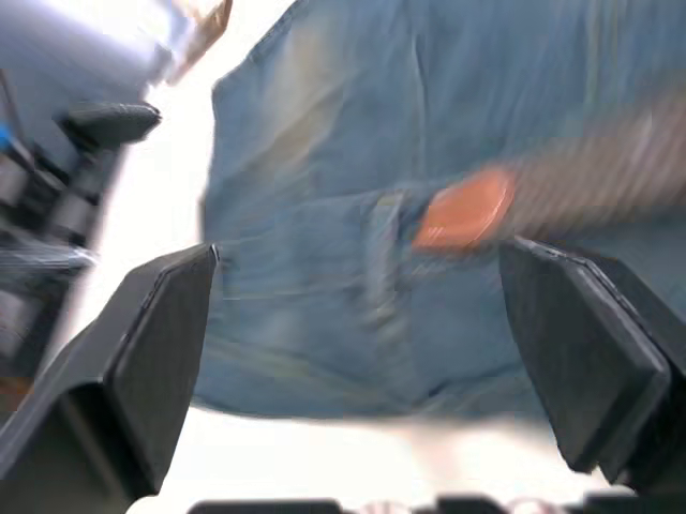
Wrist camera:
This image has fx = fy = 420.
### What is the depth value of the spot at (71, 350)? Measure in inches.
That's 2.5 in.

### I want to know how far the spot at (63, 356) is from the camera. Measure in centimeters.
That's 6.4 cm.

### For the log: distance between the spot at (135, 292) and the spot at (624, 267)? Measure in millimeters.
Estimated: 84 mm.

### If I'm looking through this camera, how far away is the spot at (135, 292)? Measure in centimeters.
I'd estimate 7.1 cm.

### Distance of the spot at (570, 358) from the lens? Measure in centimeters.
I'd say 7.1 cm.

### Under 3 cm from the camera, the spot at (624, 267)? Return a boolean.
False

